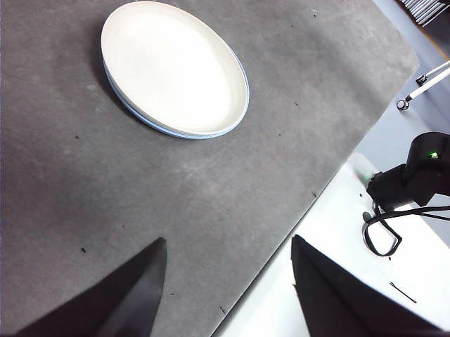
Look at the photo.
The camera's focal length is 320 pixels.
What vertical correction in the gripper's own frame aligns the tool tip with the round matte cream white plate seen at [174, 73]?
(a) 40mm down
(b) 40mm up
b
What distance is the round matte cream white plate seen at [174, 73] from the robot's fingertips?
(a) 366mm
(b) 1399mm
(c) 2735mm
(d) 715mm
a
